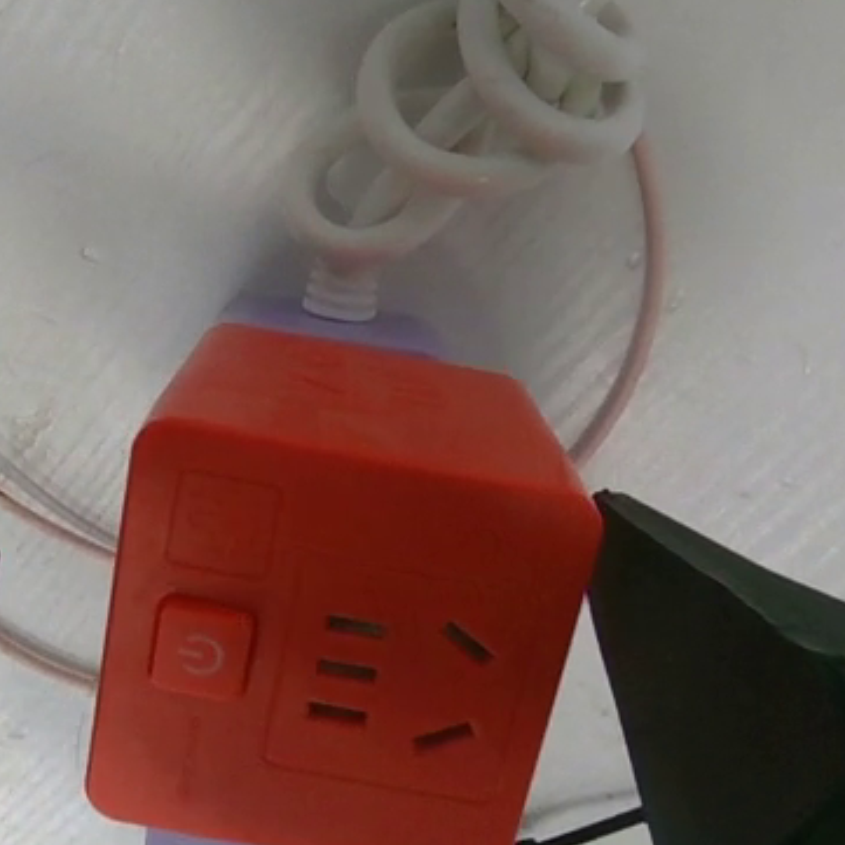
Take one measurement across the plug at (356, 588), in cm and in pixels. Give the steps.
Real span ≈ 5.8 cm
Opposite edges: (120, 546), (571, 627)
Span in pixels = sqrt((571 - 120)^2 + (627 - 546)^2) = 458 px
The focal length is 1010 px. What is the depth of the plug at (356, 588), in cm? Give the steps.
Depth = focal length * real span / span in pixels = 1010 * 5.8 / 458 = 12.8 cm
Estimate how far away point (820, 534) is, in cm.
21.9
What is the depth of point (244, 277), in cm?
21.0
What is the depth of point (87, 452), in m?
0.22
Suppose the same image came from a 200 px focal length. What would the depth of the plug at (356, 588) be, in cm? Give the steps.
Depth = focal length * real span / span in pixels = 200 * 5.8 / 458 = 2.5 cm
